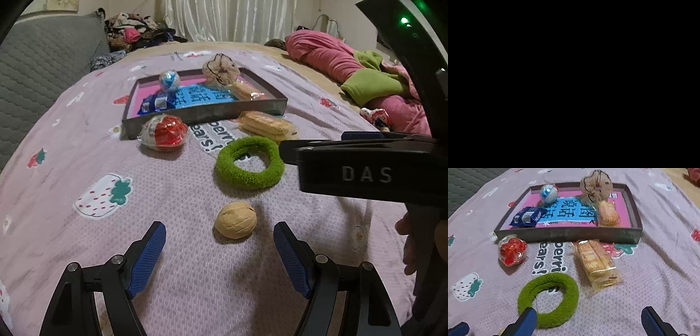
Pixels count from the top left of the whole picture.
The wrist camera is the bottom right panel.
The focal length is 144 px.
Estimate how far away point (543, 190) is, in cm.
31.5
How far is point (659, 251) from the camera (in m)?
0.240
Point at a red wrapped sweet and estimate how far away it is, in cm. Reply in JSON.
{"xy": [512, 250], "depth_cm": 20.6}
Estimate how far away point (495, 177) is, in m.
0.678
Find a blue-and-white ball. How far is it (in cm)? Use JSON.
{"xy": [549, 193], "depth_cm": 31.5}
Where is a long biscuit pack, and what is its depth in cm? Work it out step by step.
Location: (597, 264)
Opposite edges: (583, 270), (610, 256)
Size in pixels = √((610 − 583)² + (270 − 256)²) = 30 px
Physical size ≈ 4.1 cm
Depth = focal length × physical size ÷ size in pixels = 144 × 4.1 ÷ 30 = 19.7 cm
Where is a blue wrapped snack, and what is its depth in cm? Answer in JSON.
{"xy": [527, 217], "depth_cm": 27.8}
